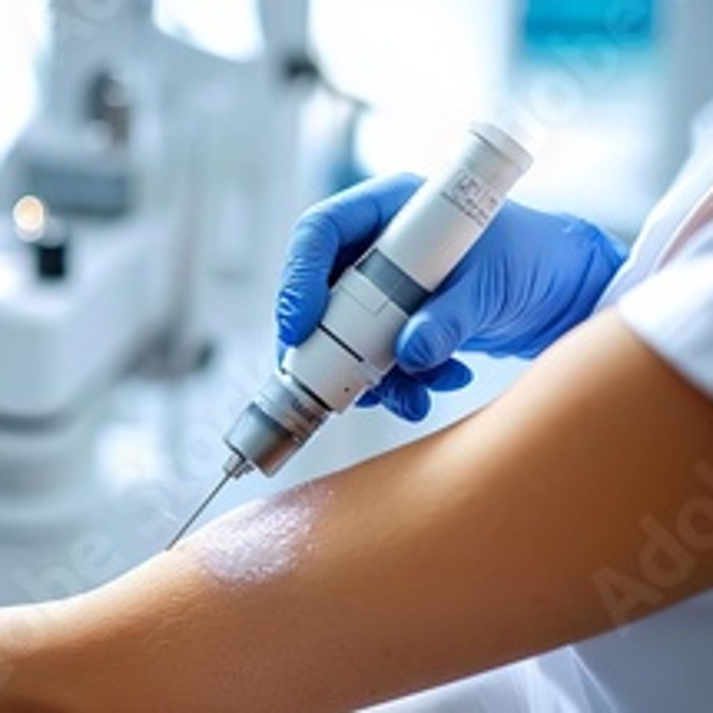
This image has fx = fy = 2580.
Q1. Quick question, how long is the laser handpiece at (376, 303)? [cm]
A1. 19.9

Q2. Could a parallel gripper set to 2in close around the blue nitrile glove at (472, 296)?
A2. No.

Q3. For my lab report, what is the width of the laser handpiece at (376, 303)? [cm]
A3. 3.0

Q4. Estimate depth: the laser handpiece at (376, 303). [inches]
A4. 38.5

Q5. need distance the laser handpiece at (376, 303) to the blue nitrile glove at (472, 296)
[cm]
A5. 5.3

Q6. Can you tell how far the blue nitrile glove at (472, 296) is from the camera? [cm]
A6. 101.1

